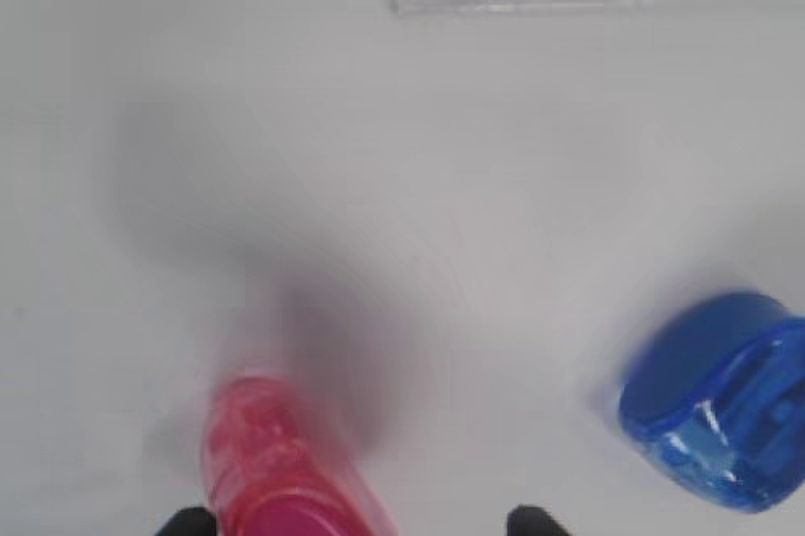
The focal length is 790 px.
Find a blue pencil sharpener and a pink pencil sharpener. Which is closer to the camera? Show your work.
Blue pencil sharpener: pixel (741, 402), depth: about 14.6 cm
Pink pencil sharpener: pixel (292, 525), depth: about 11.3 cm
Depths: 11.3 < 14.6
Closer to the camera: pink pencil sharpener
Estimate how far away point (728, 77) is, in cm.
13.9
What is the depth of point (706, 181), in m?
0.15
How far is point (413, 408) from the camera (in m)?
0.15
